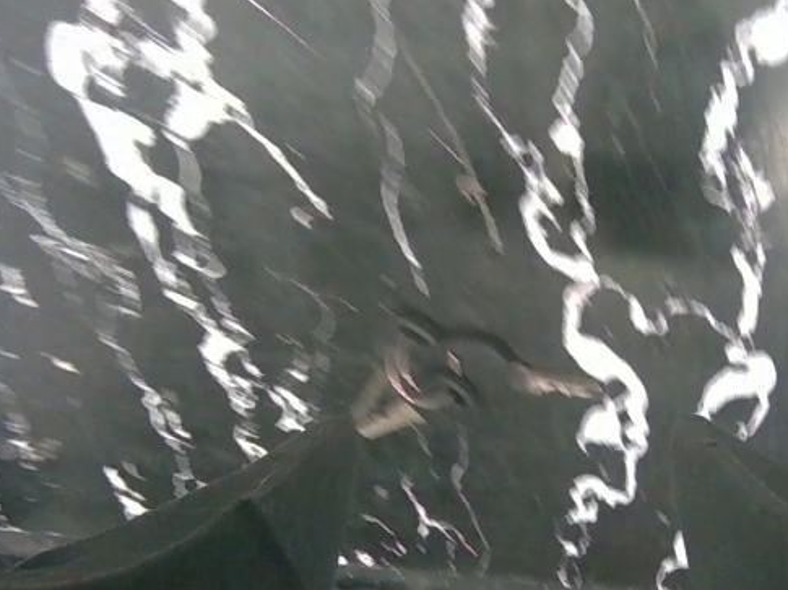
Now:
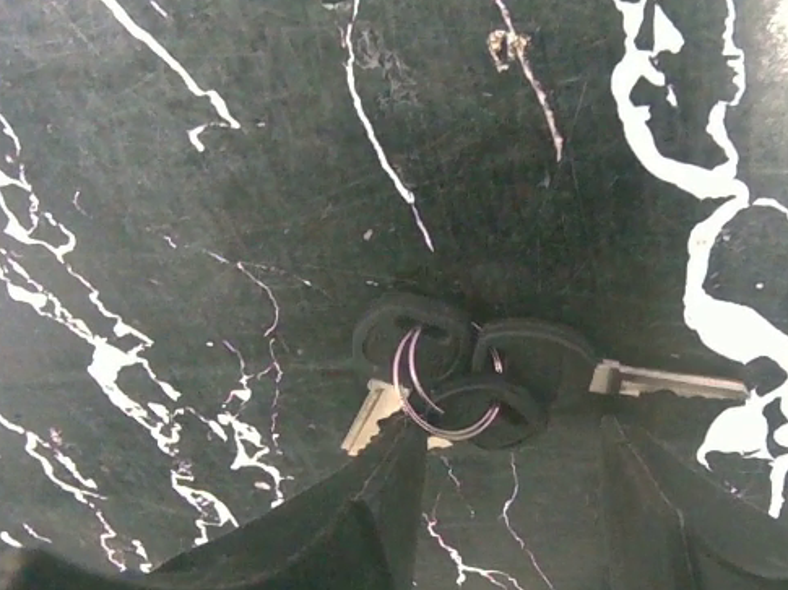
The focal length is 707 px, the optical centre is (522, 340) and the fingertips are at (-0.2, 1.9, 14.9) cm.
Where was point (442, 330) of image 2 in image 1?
[424, 340]
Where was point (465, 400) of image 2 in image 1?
[433, 388]
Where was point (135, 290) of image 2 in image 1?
[250, 302]
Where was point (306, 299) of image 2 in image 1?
[347, 316]
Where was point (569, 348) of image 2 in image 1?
[499, 358]
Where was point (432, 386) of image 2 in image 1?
[414, 376]
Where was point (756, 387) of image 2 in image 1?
[611, 396]
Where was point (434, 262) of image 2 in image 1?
[425, 299]
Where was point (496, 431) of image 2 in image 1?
[451, 411]
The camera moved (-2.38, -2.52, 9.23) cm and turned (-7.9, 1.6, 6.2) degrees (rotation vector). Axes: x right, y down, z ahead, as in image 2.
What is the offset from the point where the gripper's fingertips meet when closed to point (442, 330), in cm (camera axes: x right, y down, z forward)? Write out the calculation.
Match in image 1: (424, 340)
Lens distortion: small
Corrected for the turn = (424, 340) rotated by (7.9, -1.6, -6.2) degrees = (398, 254)
Shift in y = 254 - 330 = -76 px
Pixels from centre = 254 - 340 = -86 px
Depth = (focal length * move down - pixels from centre * move ahead) / shift = (707 * (-2.52) - (-86) * 9.23) / (-76) = (-1781.64 - (-793.78)) / (-76) = -987.86 / (-76) = 13.0 cm
Right of the camera = (x - centre x) * depth / focal length = (442 - 522) * 13.0 / 707 = -1.5 cm
Down from the camera = (y - centre y) * depth / focal length = (330 - 340) * 13.0 / 707 = -0.2 cm
Offset = (right, down, depth) - fingertips = (-1.5, -0.2, 13.0) - (-0.2, 1.9, 14.9) = (-1.3, -2.1, -1.9) cm
Would the fingertips close on that exact spot? no
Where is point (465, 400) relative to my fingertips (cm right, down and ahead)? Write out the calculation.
Match in image 1: (433, 388)
Lens distortion: small
Corrected for the turn = (433, 388) rotated by (7.9, -1.6, -6.2) degrees = (413, 301)
Shift in y = 301 - 400 = -99 px
Pixels from centre = 301 - 340 = -39 px
Depth = (focal length * move down - pixels from centre * move ahead) / shift = (707 * (-2.52) - (-39) * 9.23) / (-99) = (-1781.64 - (-359.97)) / (-99) = -1421.67 / (-99) = 14.4 cm
Right of the camera = (x - centre x) * depth / focal length = (465 - 522) * 14.4 / 707 = -1.2 cm
Down from the camera = (y - centre y) * depth / focal length = (400 - 340) * 14.4 / 707 = 1.2 cm
Offset = (right, down, depth) - fingertips = (-1.2, 1.2, 14.4) - (-0.2, 1.9, 14.9) = (-1.0, -0.7, -0.5) cm
Would the fingertips close on that exact spot? yes
